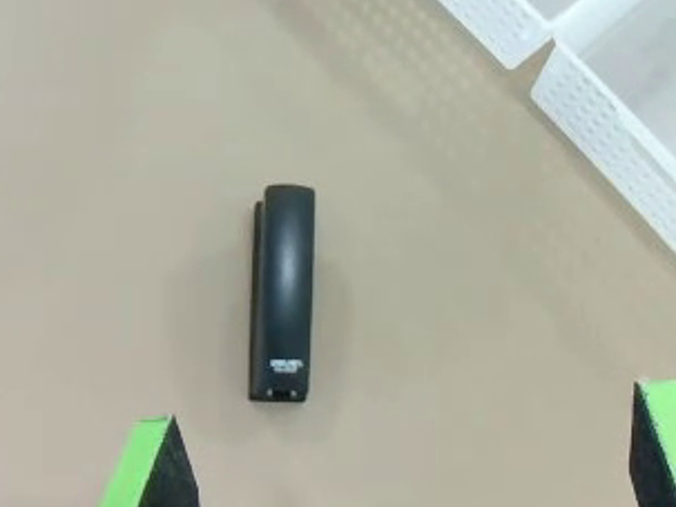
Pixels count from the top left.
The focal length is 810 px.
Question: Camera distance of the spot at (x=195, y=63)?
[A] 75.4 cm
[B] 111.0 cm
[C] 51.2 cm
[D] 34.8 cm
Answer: [C]

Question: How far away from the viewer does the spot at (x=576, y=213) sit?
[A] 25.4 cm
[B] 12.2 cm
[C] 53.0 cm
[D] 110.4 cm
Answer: [C]

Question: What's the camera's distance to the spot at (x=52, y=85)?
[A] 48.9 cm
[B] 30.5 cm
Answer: [A]

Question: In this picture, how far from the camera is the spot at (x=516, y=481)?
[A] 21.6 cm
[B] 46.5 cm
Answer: [B]

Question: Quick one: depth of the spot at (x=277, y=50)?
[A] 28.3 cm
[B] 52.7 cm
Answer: [B]

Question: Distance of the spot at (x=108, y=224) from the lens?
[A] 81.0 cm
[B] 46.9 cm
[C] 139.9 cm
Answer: [B]

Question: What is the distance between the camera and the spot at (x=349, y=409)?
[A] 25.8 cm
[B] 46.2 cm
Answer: [B]

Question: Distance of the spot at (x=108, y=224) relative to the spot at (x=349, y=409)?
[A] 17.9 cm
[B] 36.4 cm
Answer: [A]

